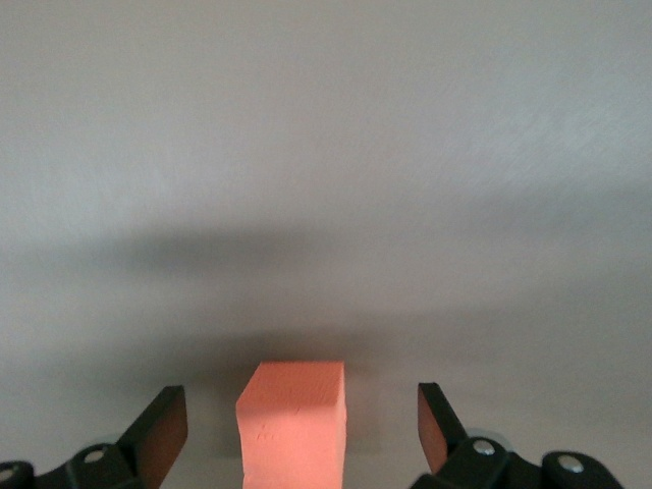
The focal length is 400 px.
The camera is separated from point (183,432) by 6 inches.
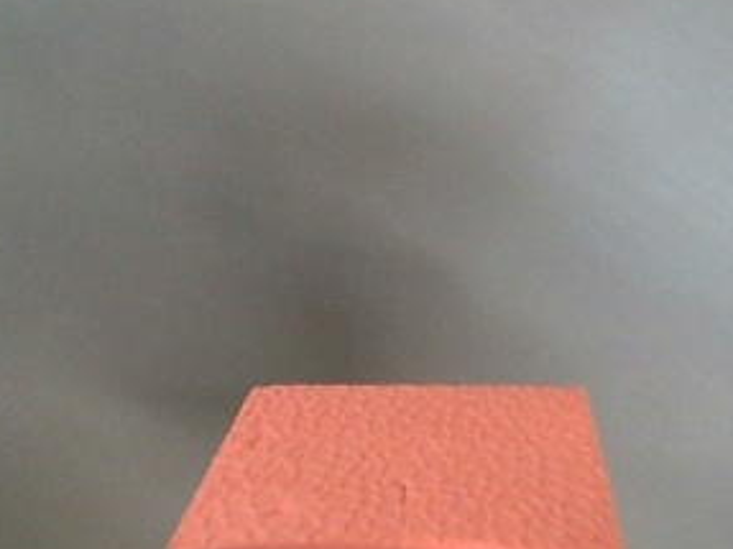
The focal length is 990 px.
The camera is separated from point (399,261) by 11 inches.
